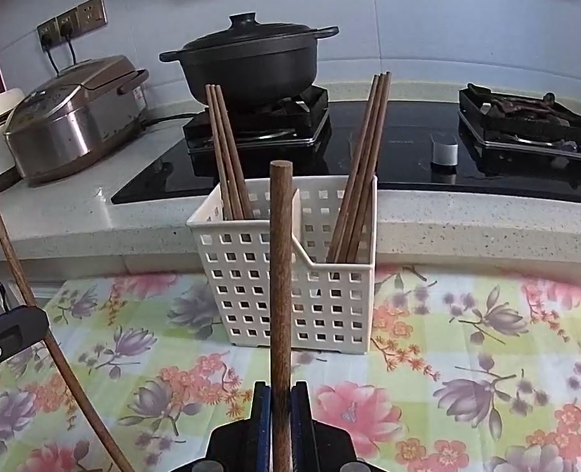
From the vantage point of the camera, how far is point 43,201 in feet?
2.058

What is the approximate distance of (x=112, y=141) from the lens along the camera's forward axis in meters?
0.758

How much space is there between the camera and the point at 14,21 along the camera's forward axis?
0.876m

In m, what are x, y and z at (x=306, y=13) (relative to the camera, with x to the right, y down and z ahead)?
(0.040, -0.522, 0.805)

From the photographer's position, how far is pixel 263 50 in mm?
524

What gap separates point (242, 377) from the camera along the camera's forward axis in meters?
0.349

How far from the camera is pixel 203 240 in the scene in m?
0.317

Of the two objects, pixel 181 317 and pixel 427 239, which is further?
pixel 181 317

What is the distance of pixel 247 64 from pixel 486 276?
0.429 meters

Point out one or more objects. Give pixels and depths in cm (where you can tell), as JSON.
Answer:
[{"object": "white slotted basket", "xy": [263, 287]}, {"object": "floral tablecloth", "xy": [498, 389], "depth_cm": 29.5}]

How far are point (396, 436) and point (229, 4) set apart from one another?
93.2cm

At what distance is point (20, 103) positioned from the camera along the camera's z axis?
0.666 meters

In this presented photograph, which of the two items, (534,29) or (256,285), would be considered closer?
(256,285)

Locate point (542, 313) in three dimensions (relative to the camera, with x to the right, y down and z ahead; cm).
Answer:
(28.2, 7.5, 36.4)

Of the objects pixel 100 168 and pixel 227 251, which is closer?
pixel 227 251

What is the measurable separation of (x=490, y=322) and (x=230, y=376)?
0.274m

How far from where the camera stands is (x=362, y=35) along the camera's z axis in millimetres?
810

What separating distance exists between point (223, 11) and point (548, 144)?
29.63 inches
